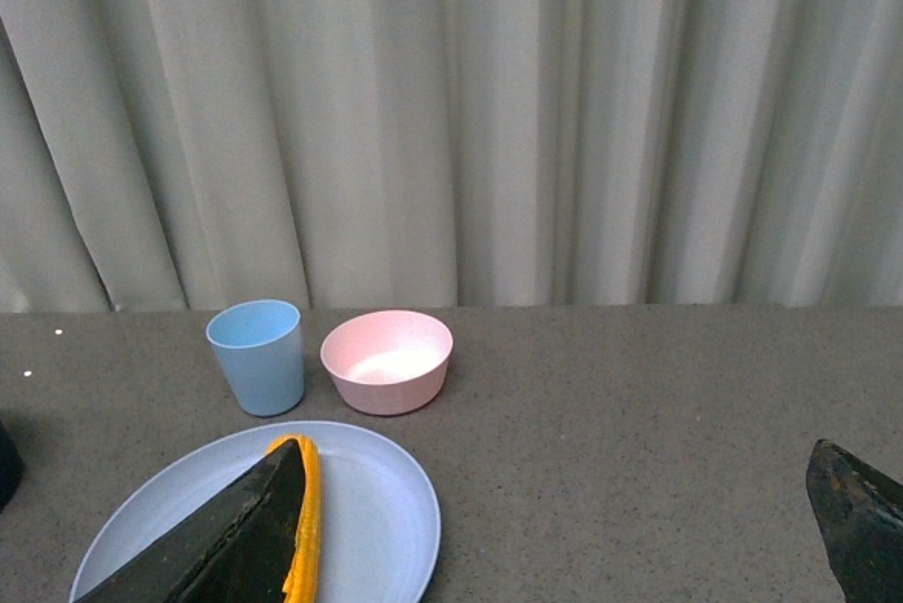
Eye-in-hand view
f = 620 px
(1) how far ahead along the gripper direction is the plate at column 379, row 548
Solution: Close to 199 millimetres.
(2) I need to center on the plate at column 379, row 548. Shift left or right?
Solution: Pretty sure it's left.
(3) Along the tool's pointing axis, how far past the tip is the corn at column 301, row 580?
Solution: That'd be 157 millimetres.
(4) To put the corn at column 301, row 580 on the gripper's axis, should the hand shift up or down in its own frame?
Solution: To aim directly at the corn at column 301, row 580, the end effector must shift, in its own frame, down.
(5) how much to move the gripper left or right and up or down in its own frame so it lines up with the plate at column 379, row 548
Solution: Shift 84 millimetres to the left and 267 millimetres down.
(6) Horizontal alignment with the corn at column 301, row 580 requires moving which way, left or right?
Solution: Left, that's it.
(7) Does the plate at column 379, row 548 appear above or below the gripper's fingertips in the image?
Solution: The plate at column 379, row 548 appears below the gripper's fingertips in the image.
